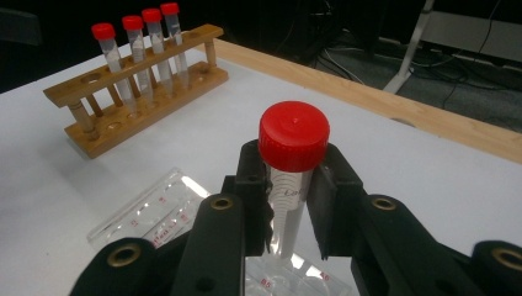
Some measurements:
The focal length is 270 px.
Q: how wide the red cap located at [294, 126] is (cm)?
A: 1.8
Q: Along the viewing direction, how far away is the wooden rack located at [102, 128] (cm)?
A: 34.7
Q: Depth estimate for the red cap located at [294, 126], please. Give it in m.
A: 0.069
